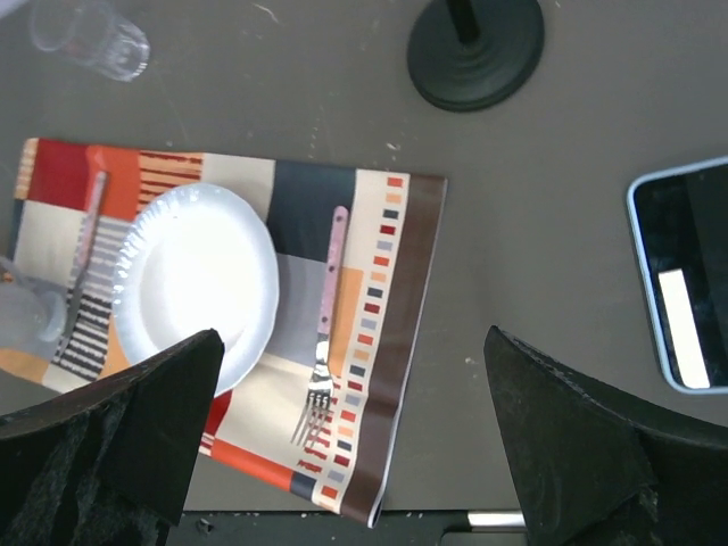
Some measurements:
(1) please estimate depth for the phone at x=683, y=273
Round it.
Solution: 30 centimeters
(2) Which way is the phone at x=683, y=273 from the fingertips, left or right, and how far? Round it.
Solution: 22 centimeters right
(3) What is the distance that the fingertips are from the fork at x=324, y=341? Round it.
Solution: 26 centimeters
